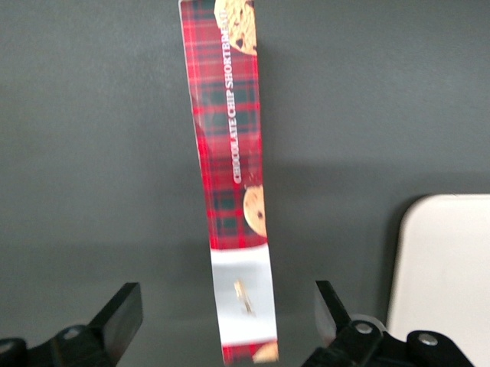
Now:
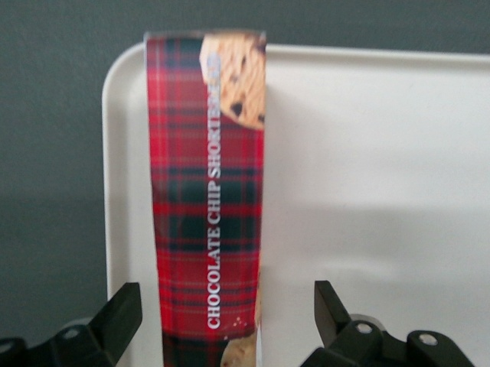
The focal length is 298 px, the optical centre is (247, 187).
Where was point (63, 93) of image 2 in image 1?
[363, 225]
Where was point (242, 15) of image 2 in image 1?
[473, 176]
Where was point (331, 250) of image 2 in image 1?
out of view
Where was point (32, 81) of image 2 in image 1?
[345, 219]
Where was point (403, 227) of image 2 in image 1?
out of view
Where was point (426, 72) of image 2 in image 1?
out of view
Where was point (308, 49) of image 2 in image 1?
out of view
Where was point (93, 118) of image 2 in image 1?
[378, 238]
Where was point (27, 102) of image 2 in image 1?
[340, 231]
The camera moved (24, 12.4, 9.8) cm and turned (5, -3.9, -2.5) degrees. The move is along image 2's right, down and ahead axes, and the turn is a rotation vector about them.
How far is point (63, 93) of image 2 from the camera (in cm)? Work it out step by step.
Same point in image 1: (363, 225)
Lens distortion: small
Without the rotation = (363, 225) rotated by (-5, 3.9, 2.5) degrees = (387, 259)
Disparity in x = 387 - 63 = 324 px
Pixels from centre = 387 - 247 = 140 px
Depth = (focal length · move right - pixels from centre · move ahead) / disparity = (298 · 24 - 140 · 9.8) / 324 = (7152 - 1372) / 324 = 5780 / 324 = 17.8 cm
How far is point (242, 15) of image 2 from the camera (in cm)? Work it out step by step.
Same point in image 1: (473, 176)
Lens distortion: small
Without the rotation = (473, 176) rotated by (-5, 3.9, 2.5) degrees = (507, 213)
Disparity in x = 507 - 242 = 265 px
Pixels from centre = 507 - 247 = 260 px
Depth = (focal length · move right - pixels from centre · move ahead) / disparity = (298 · 24 - 260 · 9.8) / 265 = (7152 - 2548) / 265 = 4604 / 265 = 17.4 cm
